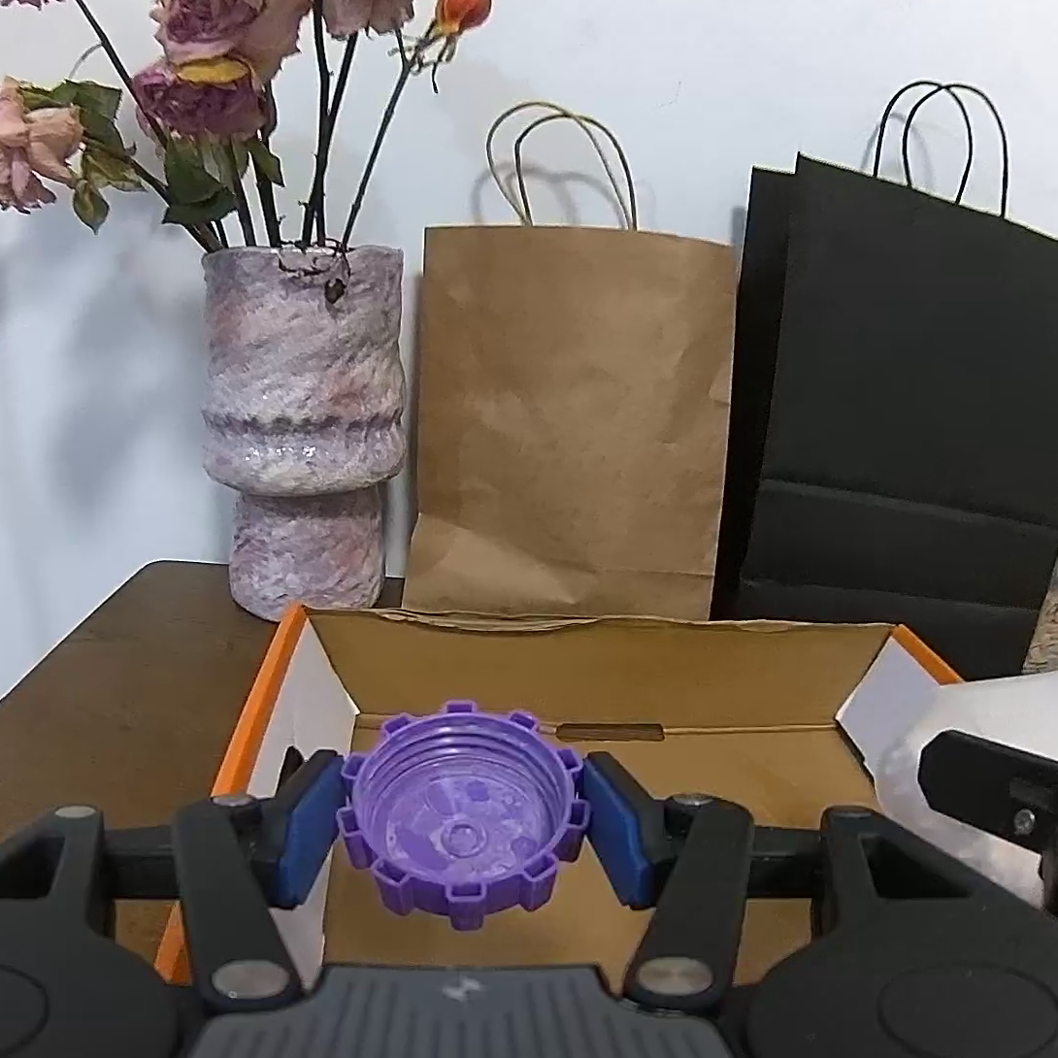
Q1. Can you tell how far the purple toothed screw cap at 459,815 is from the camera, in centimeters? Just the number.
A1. 14.7

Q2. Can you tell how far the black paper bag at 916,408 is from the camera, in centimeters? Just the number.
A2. 37.6

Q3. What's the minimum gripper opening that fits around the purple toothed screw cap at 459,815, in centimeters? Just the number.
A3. 4.8

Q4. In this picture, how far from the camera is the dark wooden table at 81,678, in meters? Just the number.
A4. 0.392

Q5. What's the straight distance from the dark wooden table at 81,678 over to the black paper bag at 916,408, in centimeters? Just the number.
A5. 53.8

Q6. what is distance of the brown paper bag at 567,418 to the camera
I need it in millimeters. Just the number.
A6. 444

